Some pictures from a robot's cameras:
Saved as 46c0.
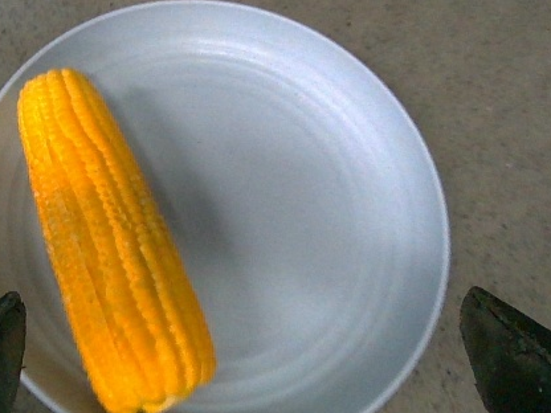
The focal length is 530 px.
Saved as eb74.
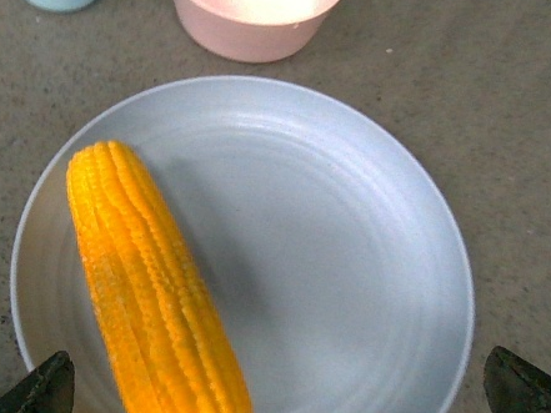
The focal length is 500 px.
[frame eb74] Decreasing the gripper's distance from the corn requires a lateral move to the left.
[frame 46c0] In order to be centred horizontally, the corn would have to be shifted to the right.
